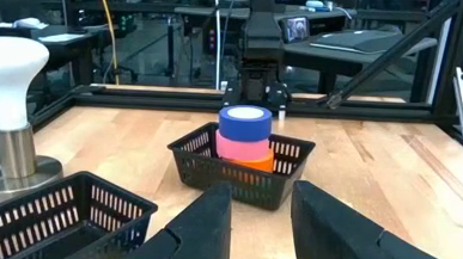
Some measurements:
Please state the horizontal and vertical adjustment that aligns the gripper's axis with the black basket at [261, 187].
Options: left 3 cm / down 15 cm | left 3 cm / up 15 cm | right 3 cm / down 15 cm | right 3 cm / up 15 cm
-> right 3 cm / down 15 cm
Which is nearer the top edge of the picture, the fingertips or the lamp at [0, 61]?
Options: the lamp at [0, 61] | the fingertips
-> the lamp at [0, 61]
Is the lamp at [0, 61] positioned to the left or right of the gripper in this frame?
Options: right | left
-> left
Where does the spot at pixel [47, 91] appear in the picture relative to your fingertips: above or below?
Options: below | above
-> above
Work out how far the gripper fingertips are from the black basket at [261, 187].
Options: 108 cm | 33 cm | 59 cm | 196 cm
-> 33 cm
